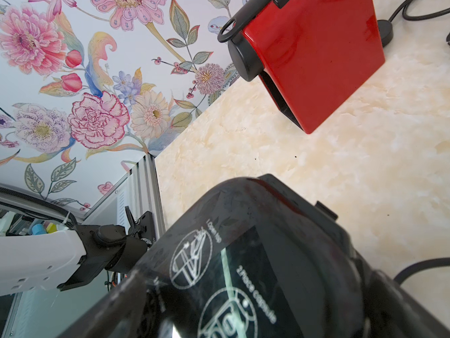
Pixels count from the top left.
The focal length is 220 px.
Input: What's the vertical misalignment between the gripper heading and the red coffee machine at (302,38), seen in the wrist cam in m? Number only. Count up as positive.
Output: +0.089
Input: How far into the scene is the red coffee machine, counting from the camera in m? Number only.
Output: 0.310
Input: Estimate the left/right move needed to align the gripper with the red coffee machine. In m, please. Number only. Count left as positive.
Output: -0.061
